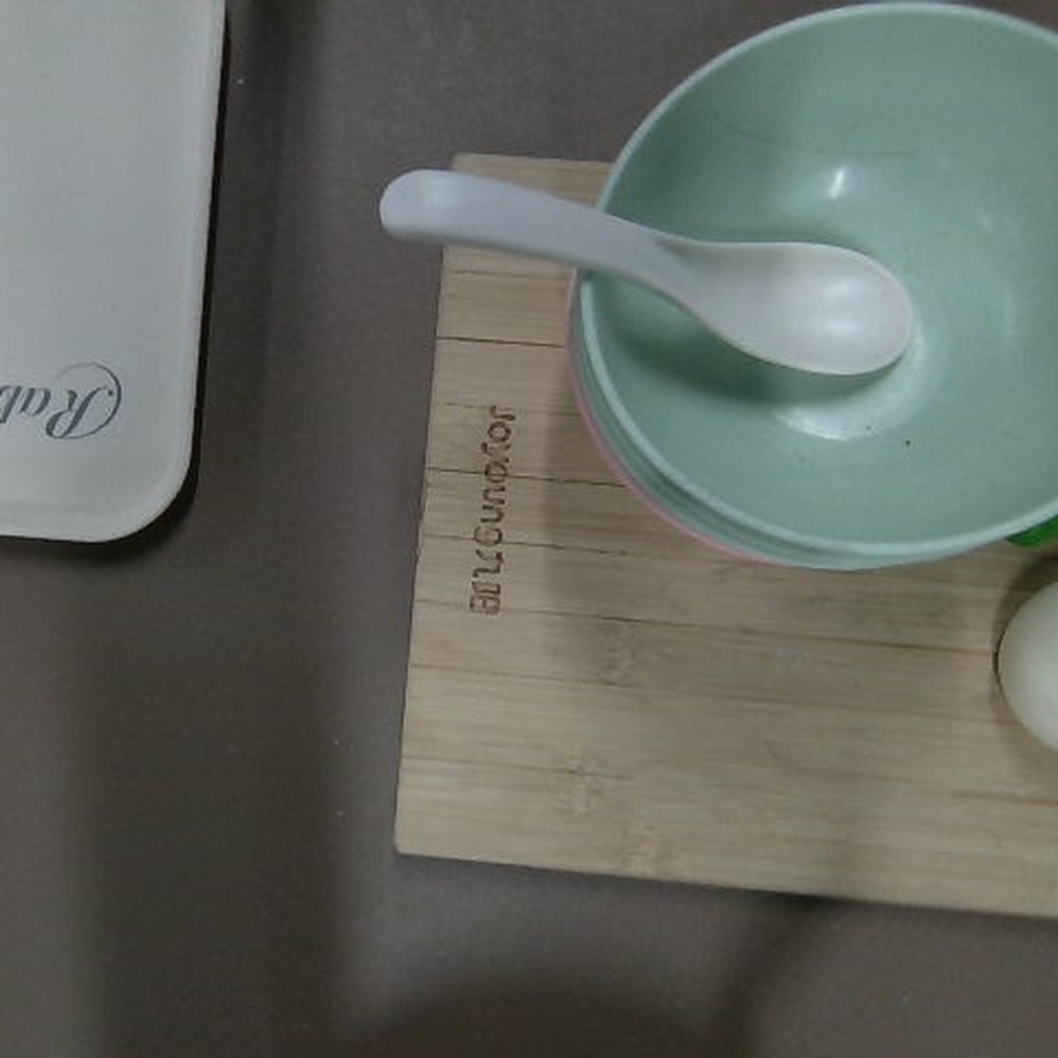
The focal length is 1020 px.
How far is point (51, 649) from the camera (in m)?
0.366
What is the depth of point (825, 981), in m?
0.350
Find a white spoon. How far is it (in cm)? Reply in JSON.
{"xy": [807, 307], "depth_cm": 27.8}
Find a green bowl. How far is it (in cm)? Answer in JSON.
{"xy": [909, 133], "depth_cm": 26.9}
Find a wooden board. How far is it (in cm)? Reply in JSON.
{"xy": [640, 704], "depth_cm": 34.6}
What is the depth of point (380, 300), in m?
0.361
